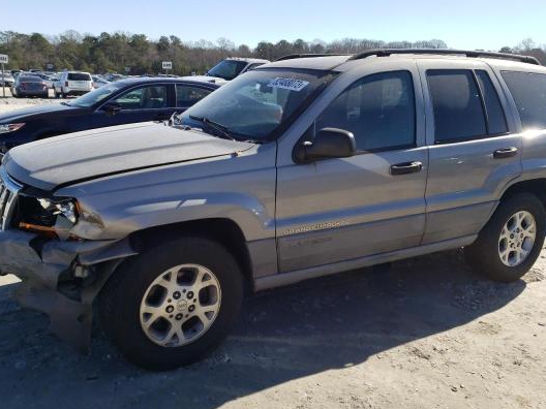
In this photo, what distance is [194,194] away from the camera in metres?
3.02

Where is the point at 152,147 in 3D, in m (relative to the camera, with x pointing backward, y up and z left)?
(-3.37, 0.38, 0.79)

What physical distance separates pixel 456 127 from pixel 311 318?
1.91m

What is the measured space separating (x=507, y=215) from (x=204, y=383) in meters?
3.00

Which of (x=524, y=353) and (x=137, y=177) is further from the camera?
(x=524, y=353)

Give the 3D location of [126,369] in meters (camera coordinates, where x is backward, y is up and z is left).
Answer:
(-3.22, -1.03, 0.92)

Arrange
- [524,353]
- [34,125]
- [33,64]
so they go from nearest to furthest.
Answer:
[524,353] < [34,125] < [33,64]

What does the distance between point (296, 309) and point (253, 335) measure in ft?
1.73

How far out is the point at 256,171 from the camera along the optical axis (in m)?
3.22

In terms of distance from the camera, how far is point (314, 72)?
379cm

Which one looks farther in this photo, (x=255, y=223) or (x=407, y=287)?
(x=407, y=287)

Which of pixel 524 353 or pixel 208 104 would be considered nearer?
pixel 524 353

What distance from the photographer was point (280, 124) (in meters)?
3.45

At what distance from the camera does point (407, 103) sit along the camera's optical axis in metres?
3.90

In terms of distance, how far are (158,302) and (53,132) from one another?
5736mm

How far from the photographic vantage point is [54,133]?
7871 millimetres

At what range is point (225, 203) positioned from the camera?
122 inches

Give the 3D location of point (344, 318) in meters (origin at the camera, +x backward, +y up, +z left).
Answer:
(-4.00, -0.89, -0.56)

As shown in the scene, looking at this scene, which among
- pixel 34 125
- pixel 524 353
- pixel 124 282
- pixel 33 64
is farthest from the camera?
pixel 33 64

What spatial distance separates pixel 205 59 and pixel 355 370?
72.0 meters

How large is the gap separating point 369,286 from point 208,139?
206 cm

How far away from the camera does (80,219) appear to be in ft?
9.35

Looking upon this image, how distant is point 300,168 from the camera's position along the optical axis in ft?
11.0
